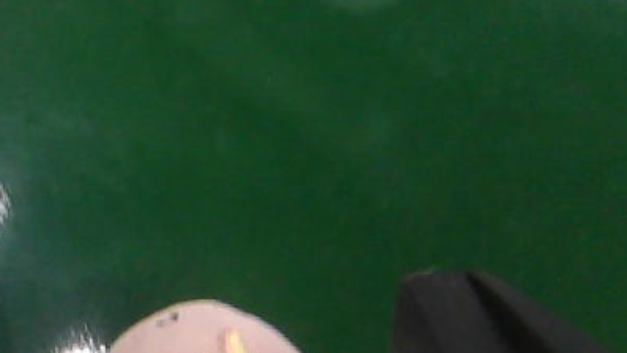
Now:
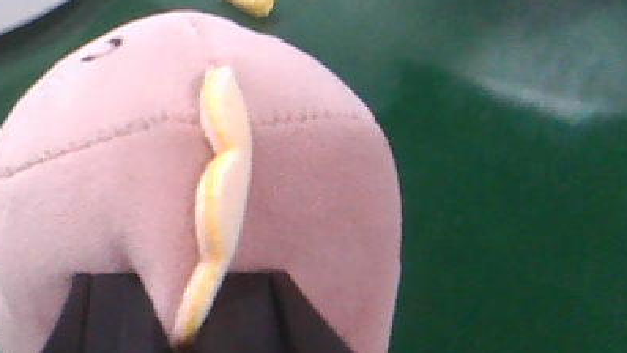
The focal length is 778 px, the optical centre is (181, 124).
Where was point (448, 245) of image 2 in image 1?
[504, 110]
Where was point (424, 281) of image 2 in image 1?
[480, 149]
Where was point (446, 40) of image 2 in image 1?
out of view
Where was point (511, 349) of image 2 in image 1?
[578, 213]
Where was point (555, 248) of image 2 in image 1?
[623, 107]
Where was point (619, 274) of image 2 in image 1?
out of view
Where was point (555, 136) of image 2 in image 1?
out of view
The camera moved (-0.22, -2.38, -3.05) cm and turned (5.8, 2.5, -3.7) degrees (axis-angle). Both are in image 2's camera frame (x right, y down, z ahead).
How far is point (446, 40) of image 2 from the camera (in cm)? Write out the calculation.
In image 1: out of view, so can't triangulate
Estimated depth ≈ 60.2 cm
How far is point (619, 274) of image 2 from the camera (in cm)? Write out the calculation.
In image 1: out of view, so can't triangulate
Estimated depth ≈ 45.3 cm
